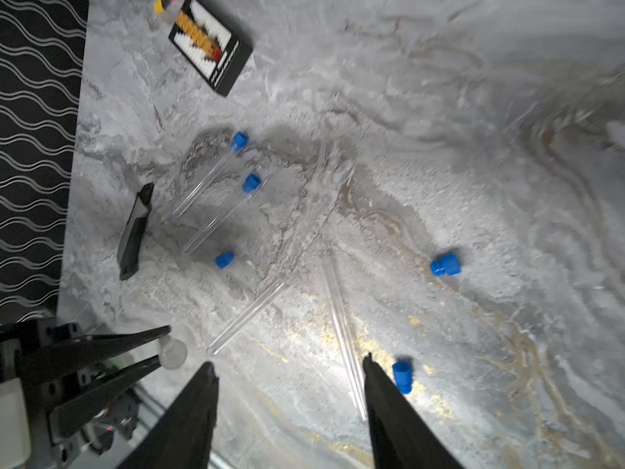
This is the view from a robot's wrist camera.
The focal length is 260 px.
side-to-side offset of the bare tube seen at (256, 306) from fingertips
Report lengths in centimeters. A rough figure will do. Say it as you would aloud.
Answer: five centimetres left
sideways offset the marble vs gripper
Report lengths in centimeters. A rough figure will do. Say it as you would aloud.
Answer: twelve centimetres right
what's the side-to-side gap from the fingers to the blue stopper seen at (444, 266)
Report lengths in centimeters. A rough figure will do. Say it as you would aloud.
Answer: twelve centimetres right
I'd like to know the vertical offset, gripper frame, from my fingers' line to the marble. Report lengths in centimeters. A rough figure will do. Say it as you would aloud.
Answer: seven centimetres up
How far off is the blue stopper seen at (444, 266) from whoever took this picture? Report lengths in centimeters. A rough figure will do. Say it as you would aloud.
Answer: twenty-two centimetres
How far forward along the gripper's pointing direction does the bare tube seen at (256, 306) sit relative to the gripper's fingertips? Report lengths in centimeters. A rough figure will do. Say it as you would aloud.
Answer: eighteen centimetres
what is distance of the marble to the camera
Report lengths in centimeters. A rough figure will do. Say it as you would aloud.
Answer: twenty-four centimetres
